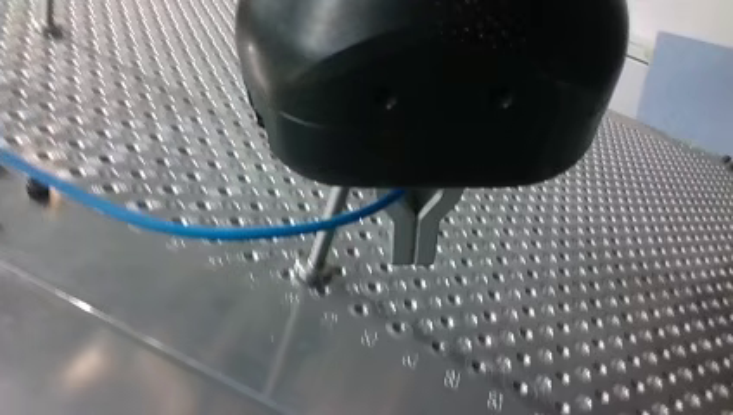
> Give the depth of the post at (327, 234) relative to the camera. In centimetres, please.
24.4 centimetres.
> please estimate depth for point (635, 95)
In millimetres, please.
1080 millimetres.
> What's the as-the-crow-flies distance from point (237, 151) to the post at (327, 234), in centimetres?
12.3 centimetres.
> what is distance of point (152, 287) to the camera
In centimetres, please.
21.9 centimetres.
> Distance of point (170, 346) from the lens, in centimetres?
19.7 centimetres.
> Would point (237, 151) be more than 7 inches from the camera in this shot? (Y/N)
Y.
